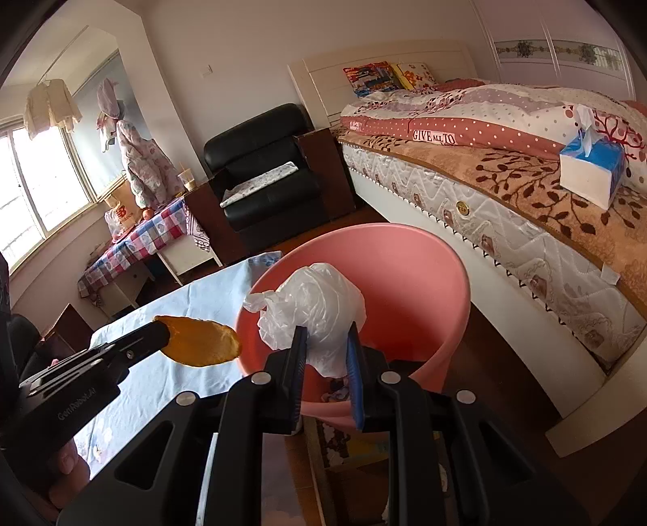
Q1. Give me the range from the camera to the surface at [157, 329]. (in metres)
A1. 0.139 metres.

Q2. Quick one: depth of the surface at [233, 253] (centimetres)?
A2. 148.4 centimetres.

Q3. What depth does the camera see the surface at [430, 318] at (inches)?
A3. 11.4 inches.

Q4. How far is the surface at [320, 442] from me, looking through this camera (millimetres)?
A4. 320 millimetres.

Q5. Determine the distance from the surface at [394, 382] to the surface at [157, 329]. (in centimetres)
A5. 15.1 centimetres.

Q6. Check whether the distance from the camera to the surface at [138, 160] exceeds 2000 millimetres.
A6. Nope.

